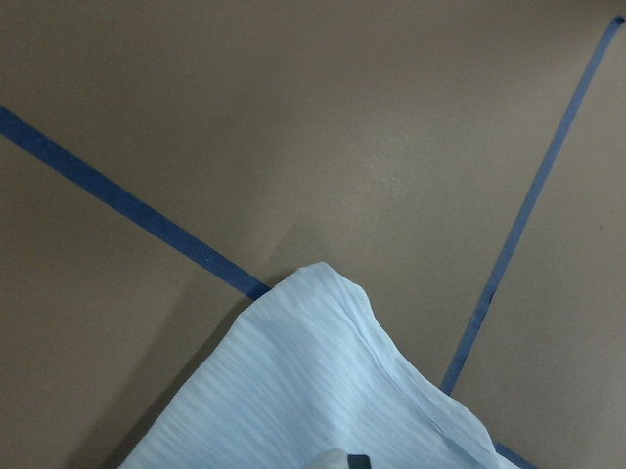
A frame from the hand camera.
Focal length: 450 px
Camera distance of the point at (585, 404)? about 32.9 centimeters
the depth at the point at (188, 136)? about 22.2 centimeters
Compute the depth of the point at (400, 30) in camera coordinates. about 27.9 centimeters
